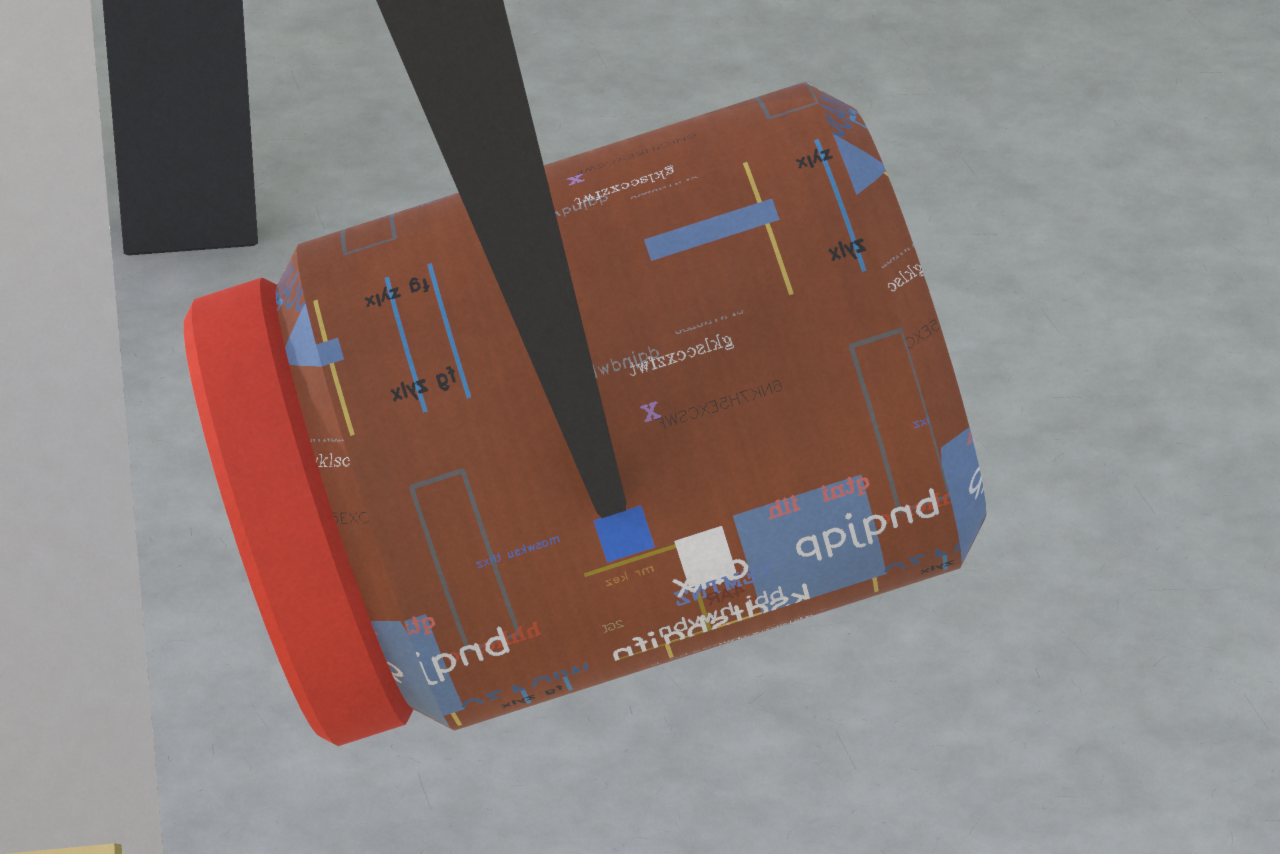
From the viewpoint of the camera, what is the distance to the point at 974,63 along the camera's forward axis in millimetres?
3665

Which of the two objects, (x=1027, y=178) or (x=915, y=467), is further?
(x=1027, y=178)

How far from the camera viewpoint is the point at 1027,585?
112.05 inches

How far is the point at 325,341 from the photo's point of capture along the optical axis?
0.561 meters

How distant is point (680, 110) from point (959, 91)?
0.881 feet

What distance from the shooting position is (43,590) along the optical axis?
1.316m

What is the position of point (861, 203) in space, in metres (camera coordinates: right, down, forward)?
(0.033, -0.033, 0.559)

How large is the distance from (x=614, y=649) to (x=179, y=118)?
2735mm

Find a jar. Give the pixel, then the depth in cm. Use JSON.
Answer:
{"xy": [711, 396], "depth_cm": 55.4}

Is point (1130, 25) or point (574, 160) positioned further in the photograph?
point (1130, 25)

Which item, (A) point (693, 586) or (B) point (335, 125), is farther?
(B) point (335, 125)

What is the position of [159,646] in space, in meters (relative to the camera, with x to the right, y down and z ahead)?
(-0.352, 0.161, 2.782)

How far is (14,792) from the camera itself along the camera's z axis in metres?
1.355

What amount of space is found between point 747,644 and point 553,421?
2232mm

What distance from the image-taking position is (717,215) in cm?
56.1

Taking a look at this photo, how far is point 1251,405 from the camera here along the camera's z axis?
3081mm

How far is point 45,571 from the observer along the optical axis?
1312 millimetres

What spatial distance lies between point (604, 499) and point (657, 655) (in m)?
0.040
